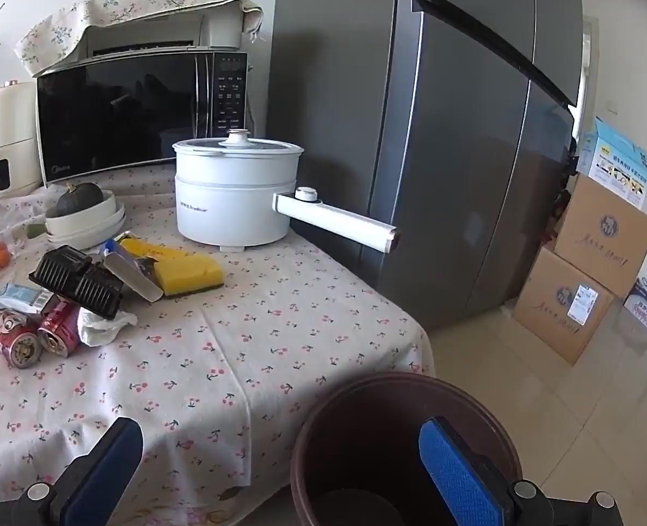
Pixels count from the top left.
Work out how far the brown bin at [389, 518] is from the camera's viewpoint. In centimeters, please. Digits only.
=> 43.0
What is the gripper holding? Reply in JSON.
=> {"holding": null}
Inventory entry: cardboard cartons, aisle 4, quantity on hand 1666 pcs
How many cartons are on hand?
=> 1666 pcs
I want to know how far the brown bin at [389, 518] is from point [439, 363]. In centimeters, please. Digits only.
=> 47.2
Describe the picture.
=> A kitchen scene with a white pot, a microwave and assorted clutter on a table with a flowered cloth, beside a large grey fridge, an open bin and stacked cardboard boxes.
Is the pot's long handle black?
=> No, it's white.
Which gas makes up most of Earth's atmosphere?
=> Nitrogen
